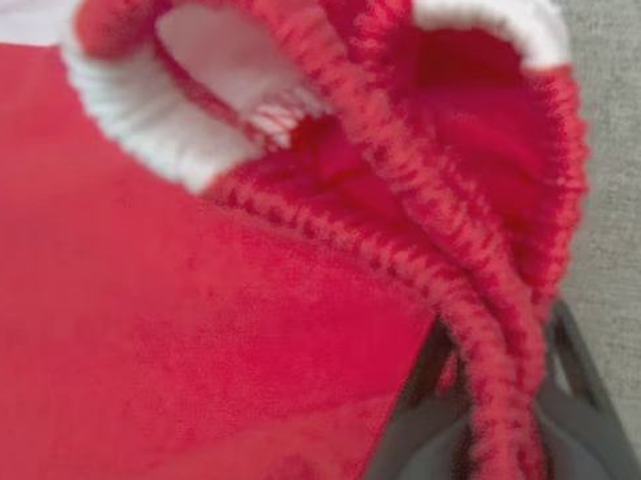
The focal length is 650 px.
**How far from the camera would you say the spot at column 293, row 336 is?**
153 mm.

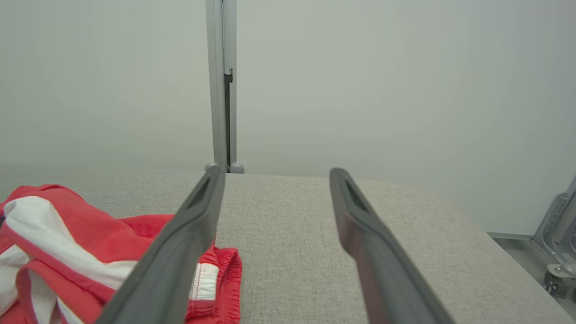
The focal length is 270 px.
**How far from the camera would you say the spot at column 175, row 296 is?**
63 mm.

